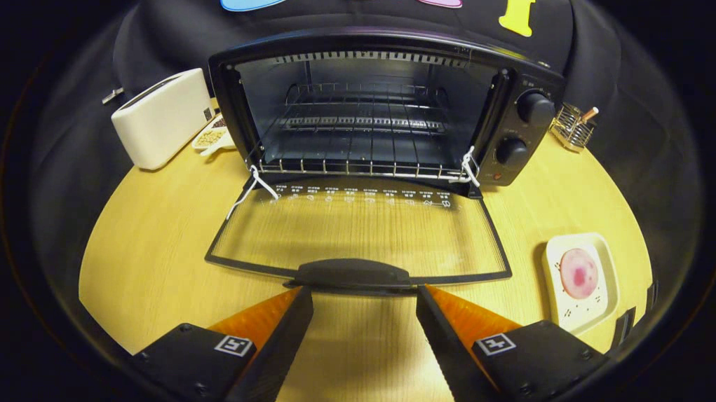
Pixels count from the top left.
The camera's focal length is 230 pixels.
- viewer distance to the point at (x=376, y=200): 27.4 centimetres.
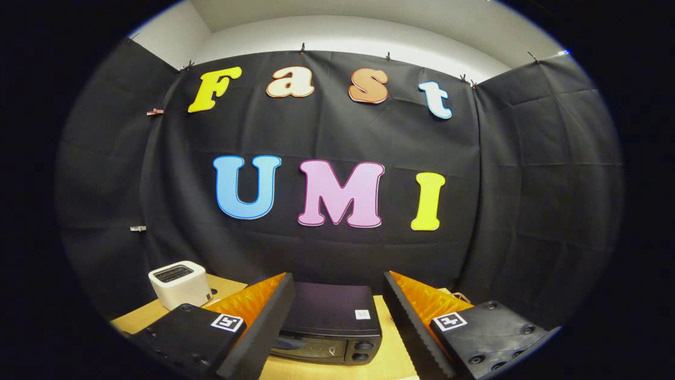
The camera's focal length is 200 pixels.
- viewer distance to the point at (x=465, y=200): 88.7 centimetres.
